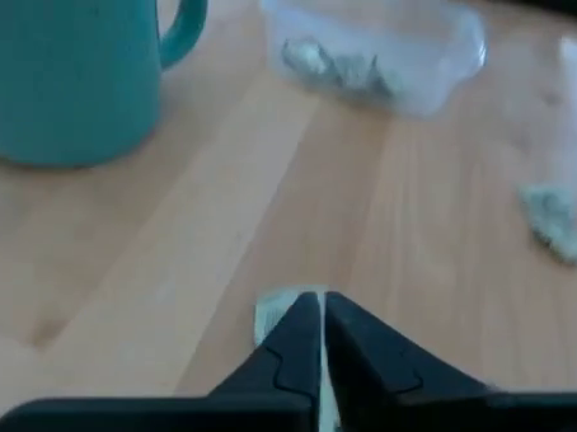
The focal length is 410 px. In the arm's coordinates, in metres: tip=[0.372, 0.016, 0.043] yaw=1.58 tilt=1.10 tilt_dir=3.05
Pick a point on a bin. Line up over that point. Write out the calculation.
Bin: at (376, 54)
Where the gripper would land: (282, 382)
Error right in the image ~ 0.055 m
Error up in the image ~ 0.201 m
Image right, in the arm's axes = (cos(yaw), sin(yaw)) = (cos(1.58), sin(1.58)) = (-0.009, 1.000)
Image up, in the arm's axes = (-sin(yaw), cos(yaw)) = (-1.000, -0.009)
Move = error right * image right + error up * image up = 0.055 * (-0.009, 1.000) + 0.201 * (-1.000, -0.009) = (-0.201, 0.053) m
Goal = tip + move = (0.372, 0.016) + (-0.201, 0.053) = (0.171, 0.069) m
Length of the move = sqrt((-0.201)**2 + 0.053**2) = 0.208 m
Already lined up (within 0.02 m)? 0.208 >= 0.02, so no
